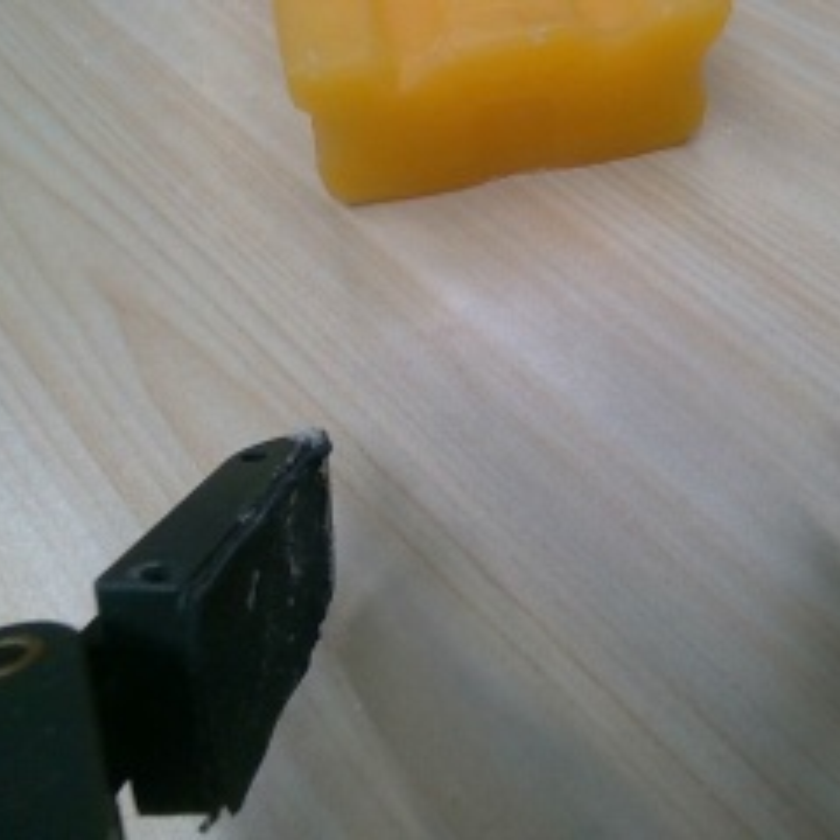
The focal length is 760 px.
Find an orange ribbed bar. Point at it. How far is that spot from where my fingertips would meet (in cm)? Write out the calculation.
Where the fingertips would meet: pixel (590, 463), depth ~ 11.2 cm
Orange ribbed bar: pixel (456, 92), depth ~ 12.2 cm
Ahead = object depth - fingertip depth = 12.2 - 11.2 = 1.0 cm
Right of the fingertips ~ -2.1 cm
Down from the fingertips ~ -5.9 cm
Total distance = sqrt(ahead**2 + right**2 + down**2) = sqrt(1.0**2 + (-2.1)**2 + (-5.9)**2) = 6.3 cm
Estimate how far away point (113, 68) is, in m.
0.160
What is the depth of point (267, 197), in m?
0.144
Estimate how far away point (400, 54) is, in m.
0.118
